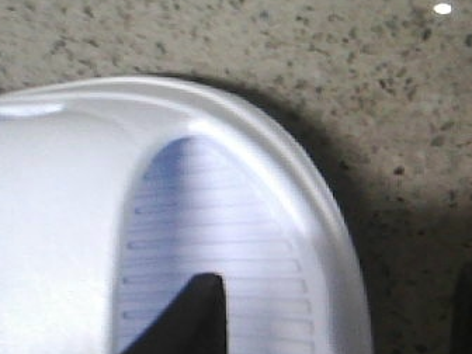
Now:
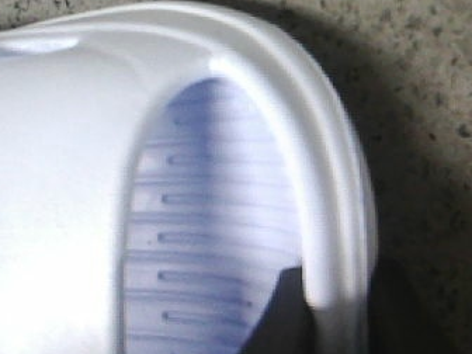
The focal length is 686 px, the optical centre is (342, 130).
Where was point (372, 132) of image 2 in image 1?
hidden
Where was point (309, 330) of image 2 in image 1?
on the gripper
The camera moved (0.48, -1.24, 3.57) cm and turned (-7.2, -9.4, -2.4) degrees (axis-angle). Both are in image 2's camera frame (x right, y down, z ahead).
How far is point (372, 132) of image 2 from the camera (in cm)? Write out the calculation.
In image 1: hidden, so can't triangulate
Depth ≈ 14.3 cm
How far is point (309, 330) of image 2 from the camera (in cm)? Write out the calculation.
In image 1: it moves with the camera, so can't triangulate
Depth ≈ 9.2 cm
